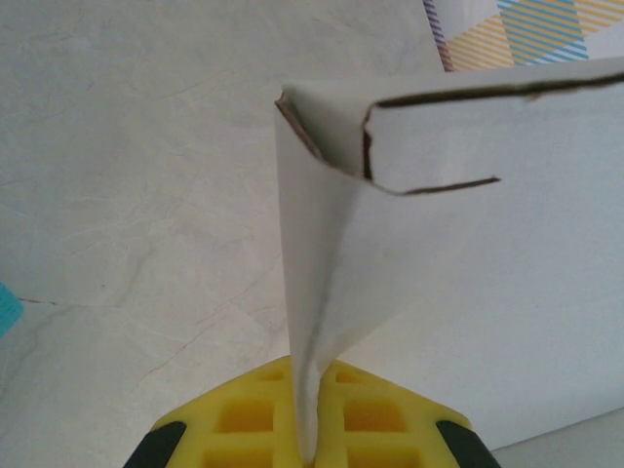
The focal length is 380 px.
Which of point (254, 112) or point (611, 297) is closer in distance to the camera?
point (611, 297)

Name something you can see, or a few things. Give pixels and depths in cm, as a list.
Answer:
- counter (127, 195): 23.2 cm

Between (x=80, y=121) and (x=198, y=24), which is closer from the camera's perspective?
(x=80, y=121)

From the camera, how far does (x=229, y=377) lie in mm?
258

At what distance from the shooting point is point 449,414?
65mm

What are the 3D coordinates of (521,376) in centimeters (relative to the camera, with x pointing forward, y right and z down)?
(13.1, 7.4, 4.9)

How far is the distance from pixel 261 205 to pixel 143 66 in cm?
12.5

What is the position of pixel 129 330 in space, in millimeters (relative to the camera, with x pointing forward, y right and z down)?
(220, -103, 55)

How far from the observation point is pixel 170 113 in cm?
26.1

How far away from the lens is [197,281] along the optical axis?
254 mm

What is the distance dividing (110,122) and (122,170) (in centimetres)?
3.0

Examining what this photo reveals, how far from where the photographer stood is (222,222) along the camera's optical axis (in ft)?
0.902

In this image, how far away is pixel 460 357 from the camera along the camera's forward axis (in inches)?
4.87

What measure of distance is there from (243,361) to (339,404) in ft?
0.694

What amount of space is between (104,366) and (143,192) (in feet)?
0.341

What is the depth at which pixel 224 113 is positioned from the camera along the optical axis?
0.292 m

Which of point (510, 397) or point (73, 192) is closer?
point (510, 397)

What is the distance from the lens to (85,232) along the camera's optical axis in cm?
21.3
